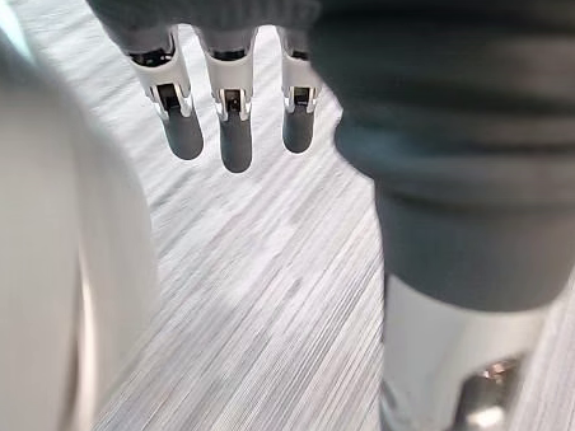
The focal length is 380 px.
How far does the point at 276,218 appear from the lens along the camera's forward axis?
64.6 centimetres

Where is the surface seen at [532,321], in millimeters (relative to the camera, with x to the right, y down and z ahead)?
(40, 18, 68)

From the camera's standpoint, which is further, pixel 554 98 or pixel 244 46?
pixel 244 46

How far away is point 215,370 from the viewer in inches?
21.47

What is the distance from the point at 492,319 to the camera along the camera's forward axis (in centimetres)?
6.6

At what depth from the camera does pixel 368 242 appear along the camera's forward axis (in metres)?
0.760

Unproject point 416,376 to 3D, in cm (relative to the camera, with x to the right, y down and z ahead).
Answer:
(2.5, 3.1, 7.7)

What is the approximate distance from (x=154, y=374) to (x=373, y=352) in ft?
1.341

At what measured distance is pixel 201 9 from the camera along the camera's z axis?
0.070m

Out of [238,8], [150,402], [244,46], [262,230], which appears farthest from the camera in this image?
[262,230]

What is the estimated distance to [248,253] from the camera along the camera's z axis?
605mm

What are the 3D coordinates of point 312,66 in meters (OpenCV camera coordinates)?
(0.004, -0.024, 0.062)

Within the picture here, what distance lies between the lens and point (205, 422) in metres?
0.525

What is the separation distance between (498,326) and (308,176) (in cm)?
63.8

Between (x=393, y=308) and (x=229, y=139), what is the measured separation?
13.8cm

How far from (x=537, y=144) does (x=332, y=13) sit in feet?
0.103

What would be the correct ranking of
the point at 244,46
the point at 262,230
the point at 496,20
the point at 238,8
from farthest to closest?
the point at 262,230, the point at 244,46, the point at 238,8, the point at 496,20

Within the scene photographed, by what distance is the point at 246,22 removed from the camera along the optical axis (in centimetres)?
7.0

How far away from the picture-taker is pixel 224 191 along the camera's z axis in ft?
1.959

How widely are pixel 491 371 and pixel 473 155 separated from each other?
0.137 feet

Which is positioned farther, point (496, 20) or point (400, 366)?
point (400, 366)

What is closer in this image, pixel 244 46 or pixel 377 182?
pixel 377 182

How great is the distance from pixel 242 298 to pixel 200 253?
97mm
